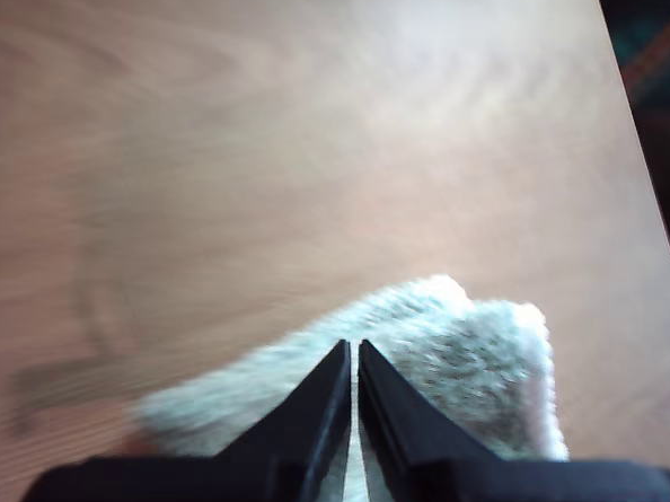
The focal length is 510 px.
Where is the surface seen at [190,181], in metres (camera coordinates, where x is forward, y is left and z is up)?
(0.174, 0.049, 0.024)

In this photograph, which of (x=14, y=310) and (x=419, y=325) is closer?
(x=14, y=310)

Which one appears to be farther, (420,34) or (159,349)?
(420,34)

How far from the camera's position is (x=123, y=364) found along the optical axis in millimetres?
160

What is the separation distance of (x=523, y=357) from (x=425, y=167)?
0.085 meters

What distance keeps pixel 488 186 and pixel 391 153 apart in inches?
1.96

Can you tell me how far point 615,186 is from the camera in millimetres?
257

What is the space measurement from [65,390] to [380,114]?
148mm

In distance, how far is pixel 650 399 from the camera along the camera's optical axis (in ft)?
0.811

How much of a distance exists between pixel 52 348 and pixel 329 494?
103 millimetres

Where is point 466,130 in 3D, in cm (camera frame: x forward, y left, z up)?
(22.3, -5.8, 5.3)

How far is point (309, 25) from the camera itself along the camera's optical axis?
19.8 cm

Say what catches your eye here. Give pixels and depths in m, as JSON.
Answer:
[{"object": "tea towel", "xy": [463, 364], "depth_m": 0.192}]

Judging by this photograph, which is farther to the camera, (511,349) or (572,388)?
(572,388)

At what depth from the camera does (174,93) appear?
17.4cm

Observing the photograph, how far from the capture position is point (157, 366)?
164 millimetres

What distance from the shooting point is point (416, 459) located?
3.01 inches

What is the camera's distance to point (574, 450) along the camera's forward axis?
224mm
